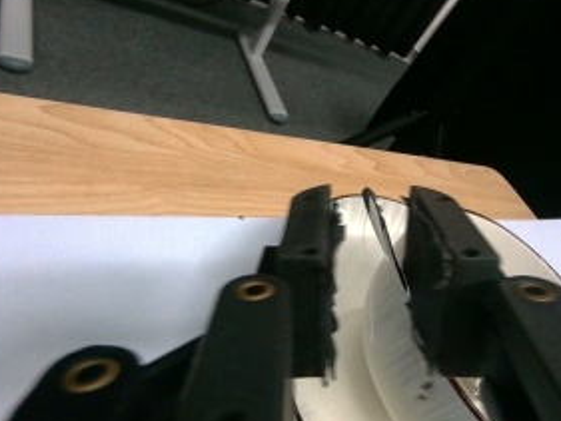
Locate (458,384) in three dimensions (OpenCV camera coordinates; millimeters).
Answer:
(47, 46, 109)

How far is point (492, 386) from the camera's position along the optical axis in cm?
7.1

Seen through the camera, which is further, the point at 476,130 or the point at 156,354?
the point at 476,130

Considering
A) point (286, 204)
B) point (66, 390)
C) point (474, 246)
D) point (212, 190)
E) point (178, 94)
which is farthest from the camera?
point (178, 94)

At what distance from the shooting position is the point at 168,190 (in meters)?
0.252

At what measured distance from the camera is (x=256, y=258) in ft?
0.726

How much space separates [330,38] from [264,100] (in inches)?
39.35

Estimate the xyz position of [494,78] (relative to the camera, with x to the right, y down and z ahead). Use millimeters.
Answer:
(630, -390, 1213)

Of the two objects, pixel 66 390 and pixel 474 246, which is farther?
pixel 474 246

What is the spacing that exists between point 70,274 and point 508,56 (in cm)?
133.7

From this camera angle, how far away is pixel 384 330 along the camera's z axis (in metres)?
0.151

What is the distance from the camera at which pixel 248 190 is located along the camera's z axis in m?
0.282

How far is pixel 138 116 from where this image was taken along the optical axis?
28.2cm

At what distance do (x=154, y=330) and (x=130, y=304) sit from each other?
0.55 inches

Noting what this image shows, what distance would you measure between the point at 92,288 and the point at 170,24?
5.412 ft

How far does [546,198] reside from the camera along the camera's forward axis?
1021 mm

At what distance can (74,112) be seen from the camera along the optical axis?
0.854 ft

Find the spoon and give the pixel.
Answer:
(384, 240)
